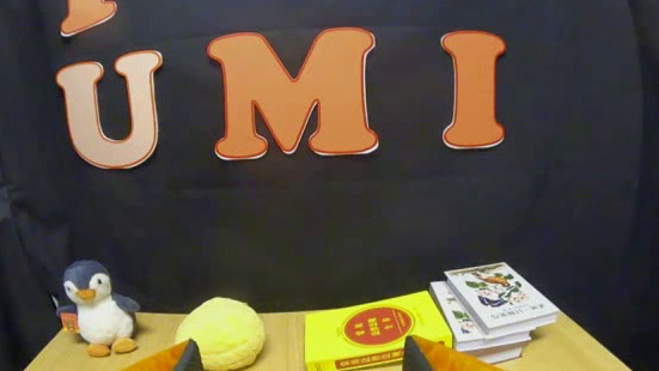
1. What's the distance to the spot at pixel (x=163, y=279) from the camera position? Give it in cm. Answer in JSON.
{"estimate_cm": 91.7}
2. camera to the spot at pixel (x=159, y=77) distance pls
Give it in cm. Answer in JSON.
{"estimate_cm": 81.2}
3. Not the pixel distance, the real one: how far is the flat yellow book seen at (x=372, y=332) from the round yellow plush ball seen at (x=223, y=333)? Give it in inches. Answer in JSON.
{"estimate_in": 10.3}
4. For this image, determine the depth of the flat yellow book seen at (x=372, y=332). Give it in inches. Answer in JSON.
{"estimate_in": 25.8}
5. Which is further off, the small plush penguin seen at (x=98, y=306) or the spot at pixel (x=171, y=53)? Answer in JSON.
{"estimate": "spot at pixel (x=171, y=53)"}
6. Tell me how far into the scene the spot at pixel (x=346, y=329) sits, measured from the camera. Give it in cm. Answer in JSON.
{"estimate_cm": 67.7}
